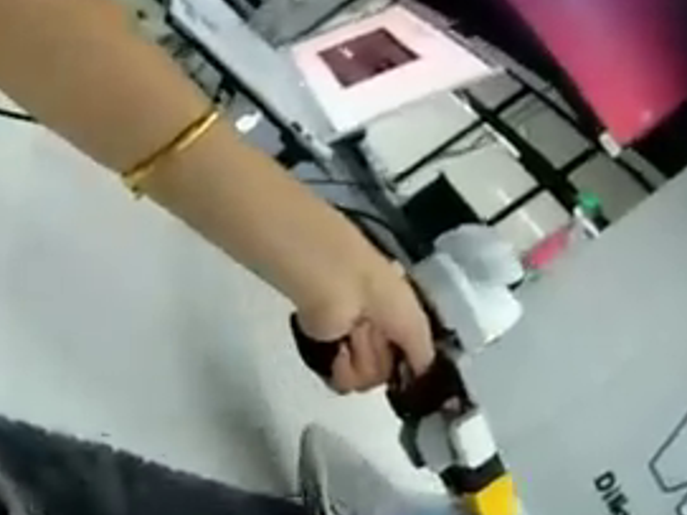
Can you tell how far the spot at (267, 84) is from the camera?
2.0 ft
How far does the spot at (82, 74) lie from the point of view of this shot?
0.7 ft
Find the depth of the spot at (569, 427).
8.1 ft
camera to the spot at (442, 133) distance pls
15.3 ft
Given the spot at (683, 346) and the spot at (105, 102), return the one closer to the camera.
the spot at (105, 102)
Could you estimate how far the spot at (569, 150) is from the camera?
12.7 ft
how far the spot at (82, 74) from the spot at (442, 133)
15.3 ft
